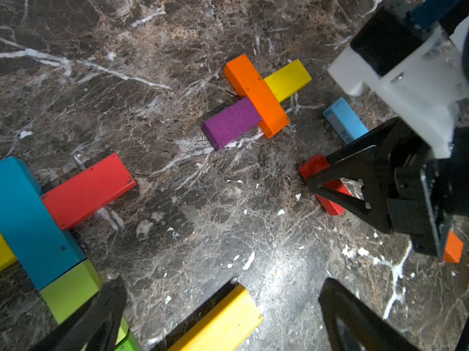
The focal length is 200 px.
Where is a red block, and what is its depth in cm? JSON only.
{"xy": [88, 189], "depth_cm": 15.8}
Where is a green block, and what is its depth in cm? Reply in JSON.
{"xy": [71, 288], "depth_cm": 14.3}
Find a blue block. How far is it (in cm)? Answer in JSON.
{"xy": [23, 223], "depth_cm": 14.2}
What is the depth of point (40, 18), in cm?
18.8
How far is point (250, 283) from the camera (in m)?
0.19
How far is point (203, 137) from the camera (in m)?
0.21
